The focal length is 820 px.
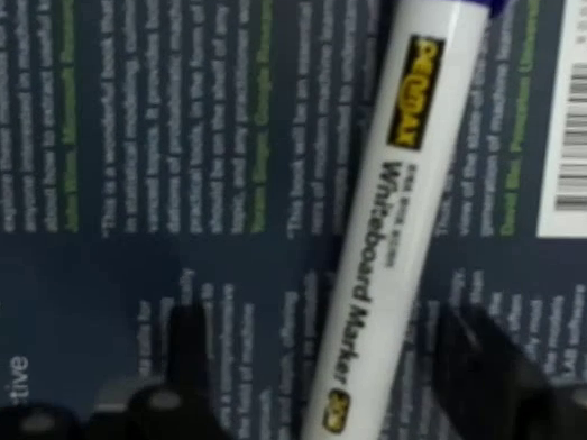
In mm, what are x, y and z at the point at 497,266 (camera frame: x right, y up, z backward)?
(40, -10, -172)

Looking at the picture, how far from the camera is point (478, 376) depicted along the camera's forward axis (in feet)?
0.506

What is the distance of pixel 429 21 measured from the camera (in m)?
0.146

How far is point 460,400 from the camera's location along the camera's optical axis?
164 millimetres

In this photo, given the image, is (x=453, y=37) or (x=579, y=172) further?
(x=579, y=172)

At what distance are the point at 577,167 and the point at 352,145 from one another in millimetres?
44

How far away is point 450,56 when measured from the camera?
0.480 ft

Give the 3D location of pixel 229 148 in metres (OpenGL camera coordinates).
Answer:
(-0.013, 0.014, -0.160)

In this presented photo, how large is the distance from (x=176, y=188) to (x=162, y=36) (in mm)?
29

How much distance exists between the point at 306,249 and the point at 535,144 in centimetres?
4.8

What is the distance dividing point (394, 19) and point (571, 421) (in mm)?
73

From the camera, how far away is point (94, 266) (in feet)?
0.526

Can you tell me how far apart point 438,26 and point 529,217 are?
0.153 feet

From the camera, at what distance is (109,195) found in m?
0.158

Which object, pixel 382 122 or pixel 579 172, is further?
pixel 579 172

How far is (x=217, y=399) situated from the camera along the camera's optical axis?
17.0 cm

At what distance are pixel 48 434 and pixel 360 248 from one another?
69 millimetres

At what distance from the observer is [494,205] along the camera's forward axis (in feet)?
0.557

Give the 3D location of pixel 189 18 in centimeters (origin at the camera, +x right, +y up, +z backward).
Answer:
(-2.0, 3.7, -15.4)

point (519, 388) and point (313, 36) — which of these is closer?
point (519, 388)

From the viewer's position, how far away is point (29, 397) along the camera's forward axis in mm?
164
